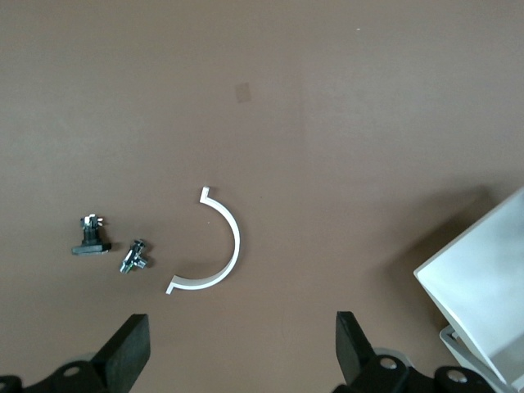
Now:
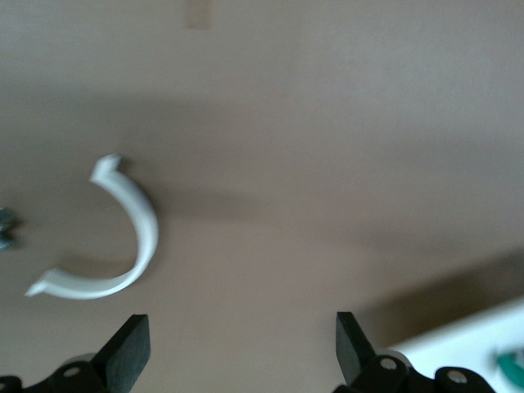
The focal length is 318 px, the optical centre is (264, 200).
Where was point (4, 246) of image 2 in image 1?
[144, 264]
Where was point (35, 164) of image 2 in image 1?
[159, 204]
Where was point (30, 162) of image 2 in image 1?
[156, 204]
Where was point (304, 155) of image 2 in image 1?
[323, 158]
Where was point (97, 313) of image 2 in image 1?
[207, 305]
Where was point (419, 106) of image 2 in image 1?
[384, 112]
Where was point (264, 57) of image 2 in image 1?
[284, 107]
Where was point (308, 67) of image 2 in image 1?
[311, 106]
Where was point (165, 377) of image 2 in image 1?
[263, 351]
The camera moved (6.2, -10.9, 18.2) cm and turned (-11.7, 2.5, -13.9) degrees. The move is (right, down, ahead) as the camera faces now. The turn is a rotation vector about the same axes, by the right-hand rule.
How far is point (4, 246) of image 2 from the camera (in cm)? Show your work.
In image 1: (144, 264)
Lens distortion: small
With the camera's turn undone = (144, 264) rotated by (11.7, -2.5, 13.9) degrees = (125, 167)
Parallax in x = 125 - 4 = 121 px
Pixels from centre = 125 - 264 = -139 px
Depth = (focal length × move right - pixels from centre × move ahead) / parallax = (318 × 6.2 - (-139) × 18.2) / 121 = (1971.6 - (-2529.8)) / 121 = 4501.4 / 121 = 37.2 cm
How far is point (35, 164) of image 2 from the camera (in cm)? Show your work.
In image 1: (159, 204)
Lens distortion: small
With the camera's turn undone = (159, 204) rotated by (11.7, -2.5, 13.9) degrees = (151, 110)
Parallax in x = 151 - 35 = 116 px
Pixels from centre = 151 - 264 = -113 px
Depth = (focal length × move right - pixels from centre × move ahead) / parallax = (318 × 6.2 - (-113) × 18.2) / 116 = (1971.6 - (-2056.6)) / 116 = 4028.2 / 116 = 34.7 cm
